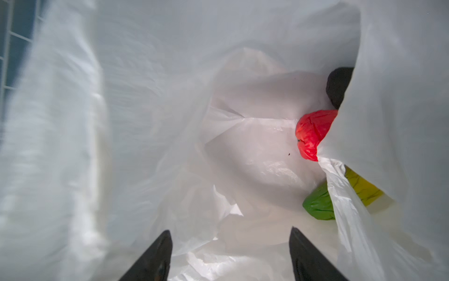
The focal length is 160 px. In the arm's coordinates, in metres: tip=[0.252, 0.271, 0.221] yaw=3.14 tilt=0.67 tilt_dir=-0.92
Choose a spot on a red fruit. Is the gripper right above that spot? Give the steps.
Red fruit: pixel (312, 133)
Spot straight below the gripper: (276, 181)
Offset right in the image: about 0.056 m
Offset up in the image: about 0.070 m
Image right, in the arm's axes = (cos(yaw), sin(yaw)) = (cos(3.14), sin(3.14)) = (-1.000, 0.002)
Image up, in the arm's axes = (-sin(yaw), cos(yaw)) = (-0.002, -1.000)
Move = offset right * image right + offset up * image up = 0.056 * (-1.000, 0.002) + 0.070 * (-0.002, -1.000) = (-0.056, -0.070) m
Goal = tip + move = (0.252, 0.271) + (-0.056, -0.070) = (0.196, 0.201) m
Length of the move = sqrt((-0.056)^2 + (-0.070)^2) = 0.090 m
Lined up (within 0.02 m)? 0.090 >= 0.02, so no
